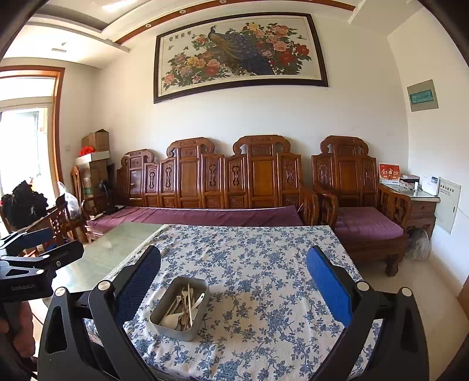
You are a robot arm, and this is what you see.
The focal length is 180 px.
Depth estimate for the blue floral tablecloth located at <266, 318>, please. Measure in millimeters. 412 mm
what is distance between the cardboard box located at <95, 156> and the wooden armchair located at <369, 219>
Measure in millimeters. 2795 mm
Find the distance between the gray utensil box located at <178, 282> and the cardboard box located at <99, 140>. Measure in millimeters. 2197 mm
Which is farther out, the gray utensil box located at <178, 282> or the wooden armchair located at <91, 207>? The wooden armchair
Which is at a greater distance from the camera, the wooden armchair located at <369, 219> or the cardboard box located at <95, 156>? The cardboard box
